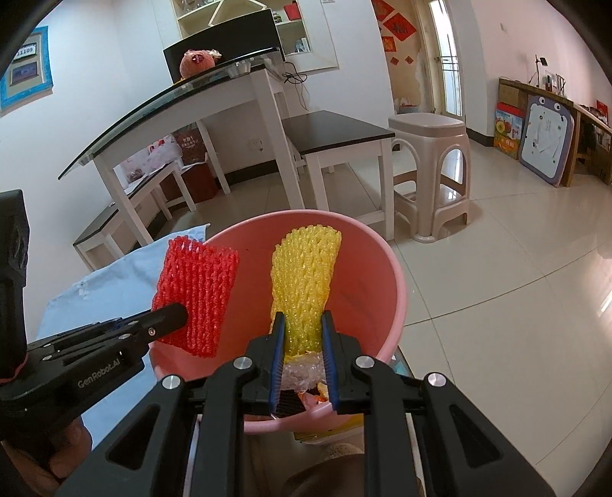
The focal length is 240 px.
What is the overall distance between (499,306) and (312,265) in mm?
808

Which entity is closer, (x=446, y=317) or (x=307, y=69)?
(x=446, y=317)

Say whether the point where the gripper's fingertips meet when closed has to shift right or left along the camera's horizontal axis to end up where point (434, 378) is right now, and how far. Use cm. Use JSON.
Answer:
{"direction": "right", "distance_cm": 4.3}

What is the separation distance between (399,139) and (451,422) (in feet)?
2.971

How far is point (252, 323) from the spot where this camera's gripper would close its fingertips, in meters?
0.205

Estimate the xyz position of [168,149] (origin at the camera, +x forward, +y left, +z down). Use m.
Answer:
(1.262, 0.914, -0.739)

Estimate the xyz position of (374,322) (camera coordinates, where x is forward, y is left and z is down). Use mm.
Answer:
(252, -79, 72)

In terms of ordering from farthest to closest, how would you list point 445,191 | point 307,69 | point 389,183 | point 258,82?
point 307,69
point 445,191
point 389,183
point 258,82

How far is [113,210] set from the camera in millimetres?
865

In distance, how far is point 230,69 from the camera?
1.206ft

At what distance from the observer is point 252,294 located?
0.297m

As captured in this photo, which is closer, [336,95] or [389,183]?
[389,183]

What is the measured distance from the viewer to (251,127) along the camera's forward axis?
155.6 cm

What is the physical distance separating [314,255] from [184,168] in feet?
5.864

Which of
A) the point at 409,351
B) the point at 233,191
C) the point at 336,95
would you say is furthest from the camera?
the point at 233,191

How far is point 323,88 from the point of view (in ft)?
4.466

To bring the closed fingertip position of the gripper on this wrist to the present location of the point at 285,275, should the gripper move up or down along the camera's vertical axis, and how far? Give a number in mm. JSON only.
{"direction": "up", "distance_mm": 27}

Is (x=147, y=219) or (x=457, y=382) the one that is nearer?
(x=457, y=382)

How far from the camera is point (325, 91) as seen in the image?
4.525ft

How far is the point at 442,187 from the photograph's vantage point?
3.134ft

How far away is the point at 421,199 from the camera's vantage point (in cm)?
79.5

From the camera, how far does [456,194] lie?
2.962 feet

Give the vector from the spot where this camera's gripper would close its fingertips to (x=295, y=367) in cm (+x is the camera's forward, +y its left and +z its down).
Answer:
(-2.1, 0.6, 1.7)

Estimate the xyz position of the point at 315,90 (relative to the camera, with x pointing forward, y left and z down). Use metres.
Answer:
(1.372, -0.079, -1.207)

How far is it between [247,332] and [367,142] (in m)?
0.641

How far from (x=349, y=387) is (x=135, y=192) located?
54.11 inches

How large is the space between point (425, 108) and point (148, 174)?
316.7 centimetres
